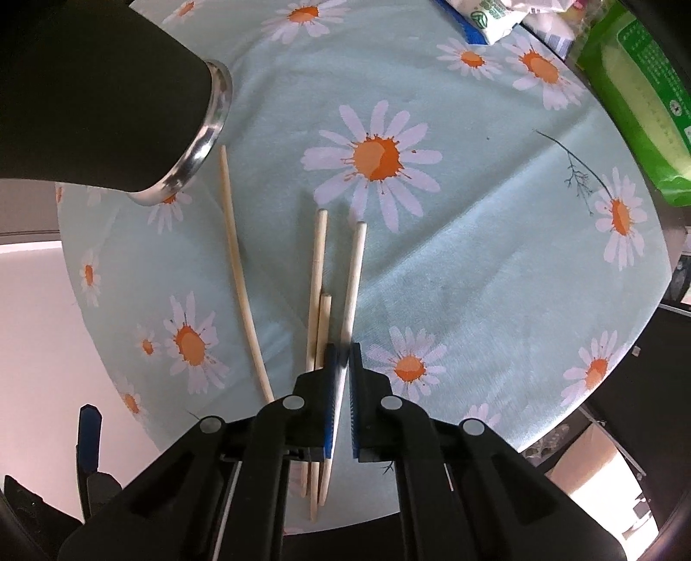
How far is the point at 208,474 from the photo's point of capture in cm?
4.6

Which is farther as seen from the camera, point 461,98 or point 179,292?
point 179,292

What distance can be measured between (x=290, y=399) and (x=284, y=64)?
0.577 feet

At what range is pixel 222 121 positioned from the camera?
126 mm

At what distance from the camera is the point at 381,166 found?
0.379 feet

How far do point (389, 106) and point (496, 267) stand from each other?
9.6 cm

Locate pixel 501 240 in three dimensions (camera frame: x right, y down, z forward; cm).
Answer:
(7.6, -2.2, 10.9)

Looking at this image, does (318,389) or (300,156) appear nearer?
(318,389)

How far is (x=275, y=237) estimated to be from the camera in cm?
13.0

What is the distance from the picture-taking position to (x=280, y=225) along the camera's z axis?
12.8 centimetres

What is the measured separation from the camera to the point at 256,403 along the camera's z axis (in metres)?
0.145

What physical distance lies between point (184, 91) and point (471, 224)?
0.166 metres

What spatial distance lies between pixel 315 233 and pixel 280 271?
0.026 metres

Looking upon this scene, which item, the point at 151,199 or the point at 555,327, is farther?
the point at 151,199

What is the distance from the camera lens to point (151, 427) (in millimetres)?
178

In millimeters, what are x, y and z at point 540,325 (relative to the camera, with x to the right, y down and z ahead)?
(104, 20, 109)

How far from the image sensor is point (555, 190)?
9.8 cm
